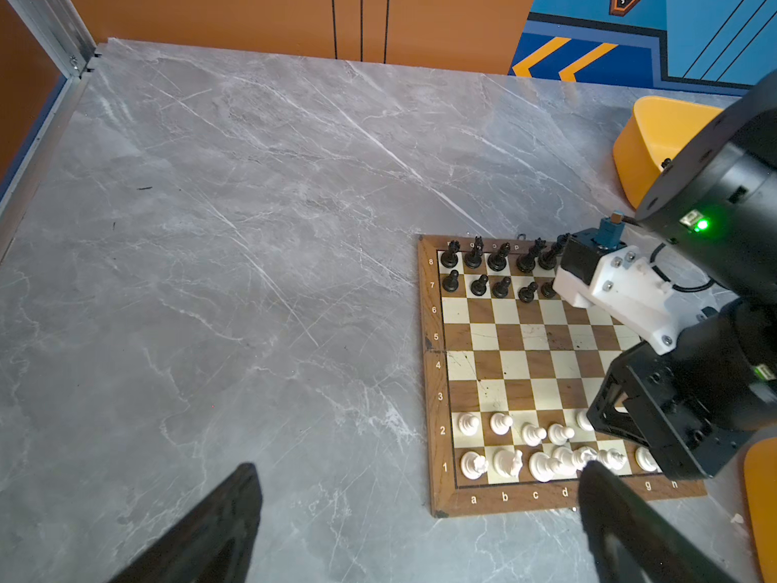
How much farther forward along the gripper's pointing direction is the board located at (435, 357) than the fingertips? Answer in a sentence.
Depth-wise, along the approach, the board located at (435, 357) lies in front of the fingers by 18.6 cm.
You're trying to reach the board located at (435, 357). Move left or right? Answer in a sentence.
To grasp the board located at (435, 357), the jaws have to slide right.
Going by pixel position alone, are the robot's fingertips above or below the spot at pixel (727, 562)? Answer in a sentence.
In the picture, the robot's fingertips are above the spot at pixel (727, 562).
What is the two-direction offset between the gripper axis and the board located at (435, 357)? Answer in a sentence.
Aligning the claw with the board located at (435, 357) in the gripper frame takes 1.5 cm right and 10.4 cm down.
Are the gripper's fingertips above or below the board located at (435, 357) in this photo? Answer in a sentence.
The gripper's fingertips appear below the board located at (435, 357) in the photo.
